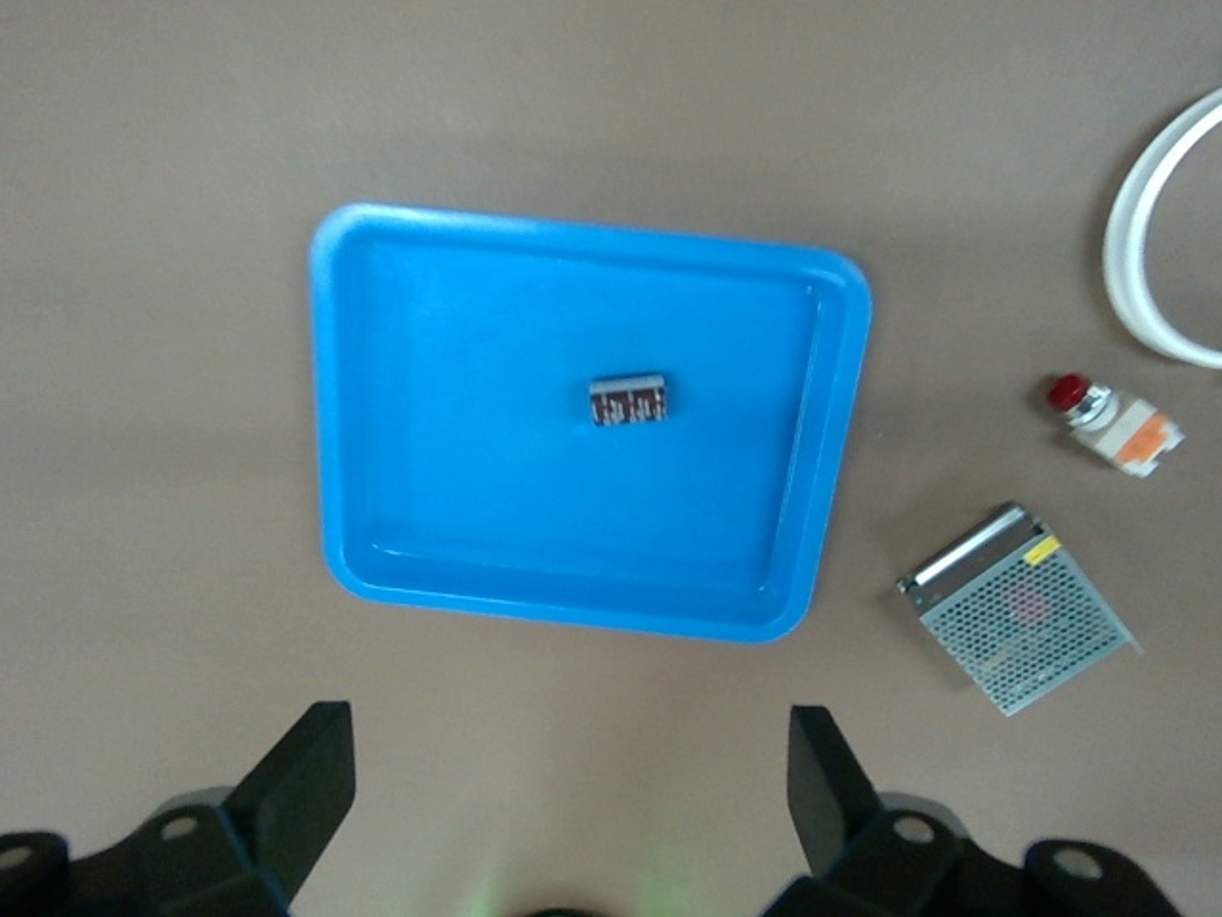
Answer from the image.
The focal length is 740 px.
Q1. Planning a pinch grasp: is the blue tray narrower than the 69 cm finger gap?
a. Yes
b. No
A1. a. Yes

Q2. How far into the scene is the blue tray, counting from the camera?
a. 51.4 cm
b. 12.1 cm
c. 24.9 cm
d. 105.9 cm
A2. a. 51.4 cm

